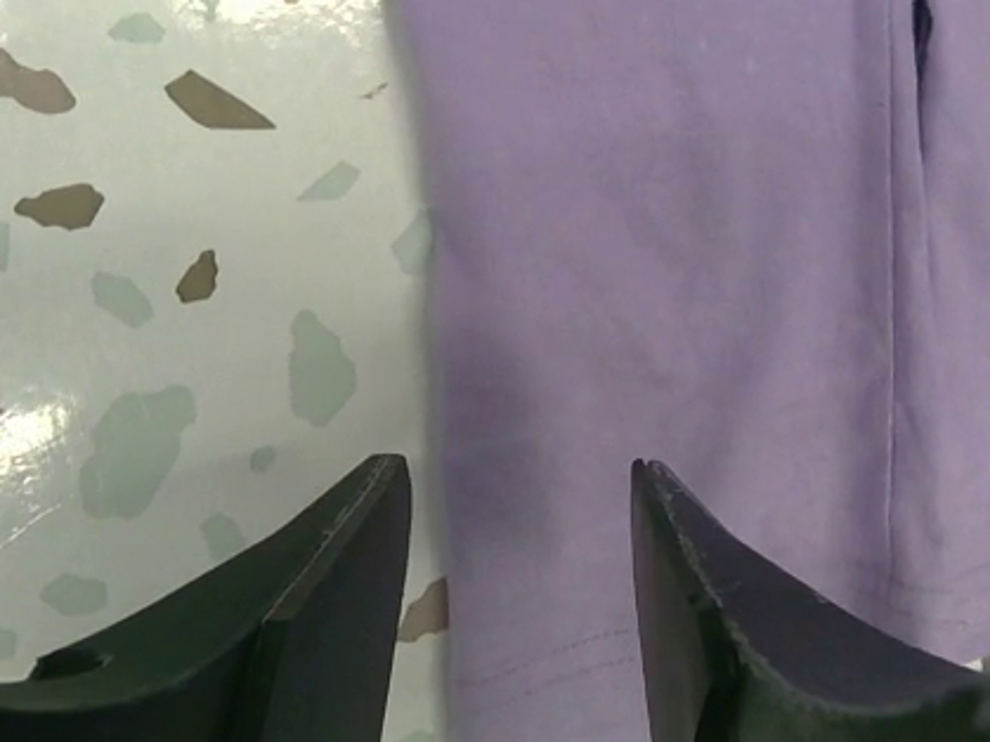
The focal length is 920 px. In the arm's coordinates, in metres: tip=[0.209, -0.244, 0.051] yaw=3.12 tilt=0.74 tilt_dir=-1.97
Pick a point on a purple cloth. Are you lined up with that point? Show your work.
Purple cloth: pixel (934, 317)
Spot straight below the gripper: (457, 411)
Offset right in the picture ≈ 0.120 m
Offset up in the picture ≈ 0.013 m
Picture right, in the arm's axes = (cos(yaw), sin(yaw)) = (cos(3.12), sin(3.12)) = (-1.000, 0.022)
Picture up, in the arm's axes = (-sin(yaw), cos(yaw)) = (-0.022, -1.000)
Move = offset right × picture right + offset up × picture up = 0.120 × (-1.000, 0.022) + 0.013 × (-0.022, -1.000) = (-0.120, -0.010) m
Goal = tip + move = (0.209, -0.244) + (-0.120, -0.010) = (0.089, -0.254) m
Distance to move = √((-0.120)² + (-0.010)²) = 0.120 m
Lined up (within 0.02 m)? 0.120 ≥ 0.02, so no
